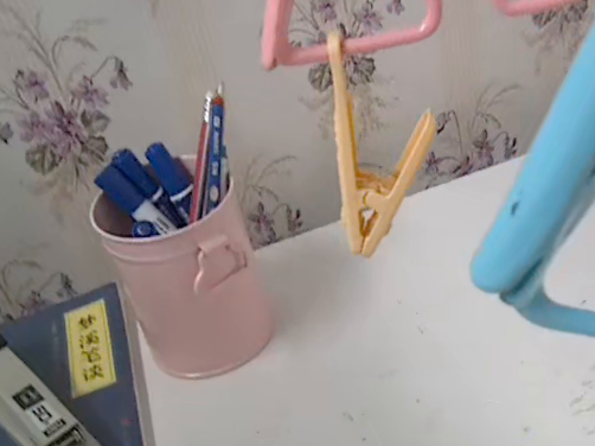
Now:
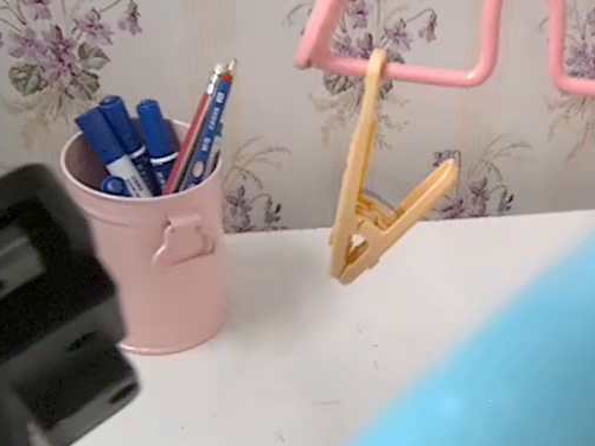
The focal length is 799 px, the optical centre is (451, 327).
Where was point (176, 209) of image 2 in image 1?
[202, 235]
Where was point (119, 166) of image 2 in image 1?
[142, 212]
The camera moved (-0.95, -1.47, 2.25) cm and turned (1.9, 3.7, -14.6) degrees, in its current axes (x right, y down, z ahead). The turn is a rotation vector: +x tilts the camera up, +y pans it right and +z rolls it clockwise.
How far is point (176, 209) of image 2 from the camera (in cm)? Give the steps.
Same point in image 1: (202, 235)
Lens distortion: small, but non-square pixels can throw off triangulation
Depth by eye ~ 47.2 cm
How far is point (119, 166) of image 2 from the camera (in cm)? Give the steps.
Same point in image 1: (142, 212)
Lens distortion: small, but non-square pixels can throw off triangulation
Depth by eye ~ 50.5 cm
